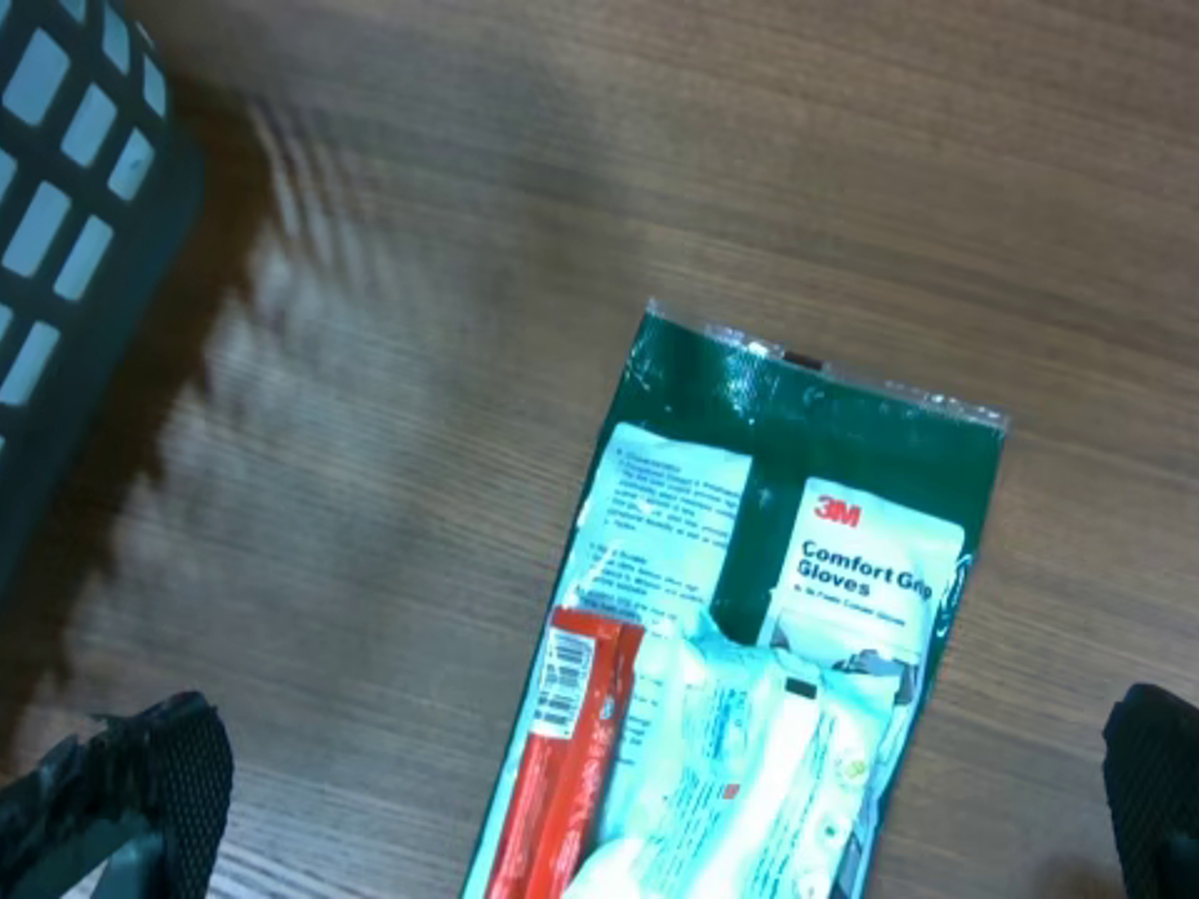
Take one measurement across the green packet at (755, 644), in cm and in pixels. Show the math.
Physical span ≈ 13.8 cm
Opposite edges: (558, 584), (928, 698)
Span in the image = sqrt((928 - 558)^2 + (698 - 584)^2) = 387 px
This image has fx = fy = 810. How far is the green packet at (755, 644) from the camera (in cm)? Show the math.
Depth = focal length * physical span / span in the image = 810 * 13.8 / 387 = 28.9 cm
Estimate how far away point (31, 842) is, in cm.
6.6
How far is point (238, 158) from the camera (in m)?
0.317
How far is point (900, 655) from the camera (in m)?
0.286
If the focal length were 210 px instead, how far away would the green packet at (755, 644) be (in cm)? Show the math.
Depth = focal length * physical span / span in the image = 210 * 13.8 / 387 = 7.5 cm
